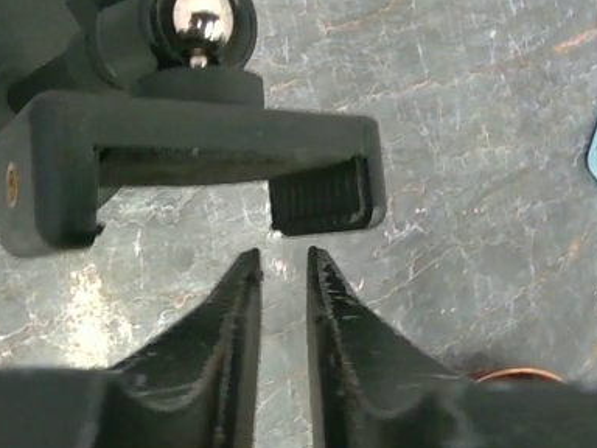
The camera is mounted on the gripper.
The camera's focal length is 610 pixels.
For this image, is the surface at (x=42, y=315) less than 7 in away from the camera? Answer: No
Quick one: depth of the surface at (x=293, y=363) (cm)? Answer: ~35.6 cm
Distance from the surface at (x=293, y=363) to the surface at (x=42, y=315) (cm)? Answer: ~14.4 cm
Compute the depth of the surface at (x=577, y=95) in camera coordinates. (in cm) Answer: ~51.5 cm
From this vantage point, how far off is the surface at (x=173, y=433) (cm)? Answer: ~5.1 cm
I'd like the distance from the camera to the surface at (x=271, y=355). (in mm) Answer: ~347 mm
